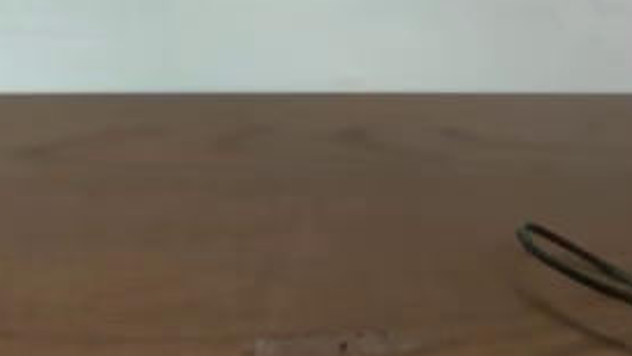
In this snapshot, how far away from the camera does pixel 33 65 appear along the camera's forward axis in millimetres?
602

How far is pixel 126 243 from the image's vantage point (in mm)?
421

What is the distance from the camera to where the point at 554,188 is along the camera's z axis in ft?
1.660

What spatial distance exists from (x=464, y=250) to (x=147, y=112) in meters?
0.275

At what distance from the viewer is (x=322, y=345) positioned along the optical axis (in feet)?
1.172

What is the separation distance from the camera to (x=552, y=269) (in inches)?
16.67

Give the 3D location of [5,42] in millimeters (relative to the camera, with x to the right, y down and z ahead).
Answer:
(-250, -109, 590)

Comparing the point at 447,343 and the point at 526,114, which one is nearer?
the point at 447,343

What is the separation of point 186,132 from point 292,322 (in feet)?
0.730

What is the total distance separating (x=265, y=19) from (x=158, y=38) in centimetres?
8.6

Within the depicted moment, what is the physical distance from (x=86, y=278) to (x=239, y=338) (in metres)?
0.095

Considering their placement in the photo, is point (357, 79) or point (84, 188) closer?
point (84, 188)

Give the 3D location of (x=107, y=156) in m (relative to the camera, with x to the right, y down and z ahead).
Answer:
(-0.145, -0.015, 0.514)

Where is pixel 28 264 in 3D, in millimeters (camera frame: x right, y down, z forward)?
(-158, 47, 398)

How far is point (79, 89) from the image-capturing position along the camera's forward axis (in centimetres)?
61.4

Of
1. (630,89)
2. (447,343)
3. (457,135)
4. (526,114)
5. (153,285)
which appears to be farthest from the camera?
(630,89)

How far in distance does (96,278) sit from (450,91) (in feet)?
1.186

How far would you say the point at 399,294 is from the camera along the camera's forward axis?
396mm

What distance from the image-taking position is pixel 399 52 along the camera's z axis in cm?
62.3

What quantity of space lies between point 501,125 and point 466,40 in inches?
3.24

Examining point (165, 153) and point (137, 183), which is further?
point (165, 153)

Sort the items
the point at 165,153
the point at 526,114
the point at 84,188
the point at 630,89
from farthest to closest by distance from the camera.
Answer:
the point at 630,89 > the point at 526,114 > the point at 165,153 > the point at 84,188

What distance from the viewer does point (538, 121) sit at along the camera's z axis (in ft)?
1.960
